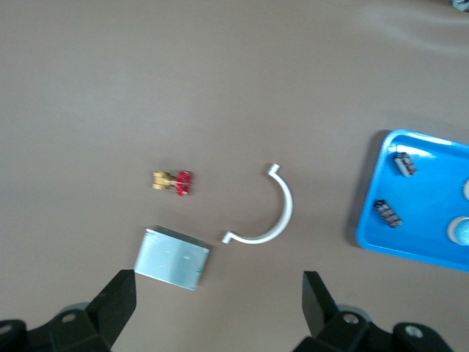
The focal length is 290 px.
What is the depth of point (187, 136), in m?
0.591
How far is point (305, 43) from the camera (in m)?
0.575
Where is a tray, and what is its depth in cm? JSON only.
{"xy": [431, 193], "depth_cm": 62.4}
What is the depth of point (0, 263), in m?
0.609
